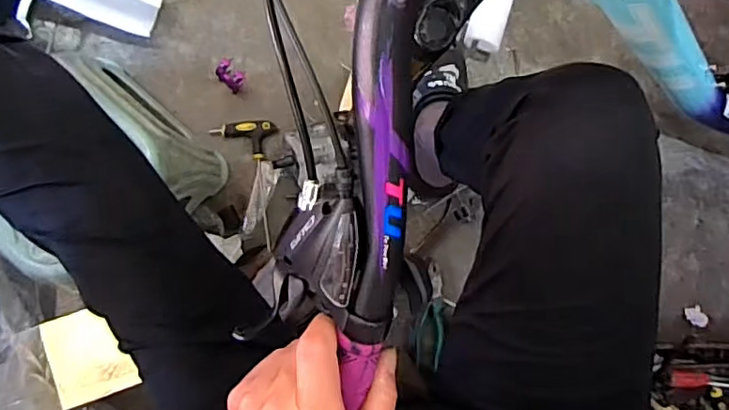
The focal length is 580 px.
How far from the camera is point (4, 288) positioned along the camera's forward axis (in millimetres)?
842

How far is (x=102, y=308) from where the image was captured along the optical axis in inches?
23.01

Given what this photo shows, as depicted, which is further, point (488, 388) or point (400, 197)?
point (488, 388)

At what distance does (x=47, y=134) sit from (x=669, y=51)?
2.074ft

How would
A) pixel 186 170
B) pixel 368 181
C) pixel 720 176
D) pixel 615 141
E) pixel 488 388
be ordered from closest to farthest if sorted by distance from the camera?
pixel 368 181
pixel 615 141
pixel 488 388
pixel 186 170
pixel 720 176

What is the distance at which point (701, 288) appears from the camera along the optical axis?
40.01 inches

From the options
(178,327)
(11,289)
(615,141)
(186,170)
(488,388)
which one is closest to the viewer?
(615,141)

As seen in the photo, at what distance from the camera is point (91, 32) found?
0.904 meters

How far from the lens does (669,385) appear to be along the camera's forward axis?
0.886m

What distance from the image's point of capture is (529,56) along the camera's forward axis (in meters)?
0.988

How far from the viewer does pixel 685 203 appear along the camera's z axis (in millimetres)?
1013

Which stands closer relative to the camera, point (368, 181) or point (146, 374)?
point (368, 181)

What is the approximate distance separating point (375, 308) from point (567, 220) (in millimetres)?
195

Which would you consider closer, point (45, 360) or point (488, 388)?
point (488, 388)

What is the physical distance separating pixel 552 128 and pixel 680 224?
0.717 m

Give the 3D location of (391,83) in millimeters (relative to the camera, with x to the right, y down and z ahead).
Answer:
(13, -59, 279)

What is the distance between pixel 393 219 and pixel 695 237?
91.4 cm

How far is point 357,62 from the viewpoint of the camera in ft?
0.923

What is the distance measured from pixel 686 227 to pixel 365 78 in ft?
3.058

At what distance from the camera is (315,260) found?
1.067 ft

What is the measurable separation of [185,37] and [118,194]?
0.401 meters

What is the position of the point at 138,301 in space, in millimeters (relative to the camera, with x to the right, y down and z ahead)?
(-229, 97, 584)

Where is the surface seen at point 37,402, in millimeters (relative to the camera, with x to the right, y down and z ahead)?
(-470, 283, 829)
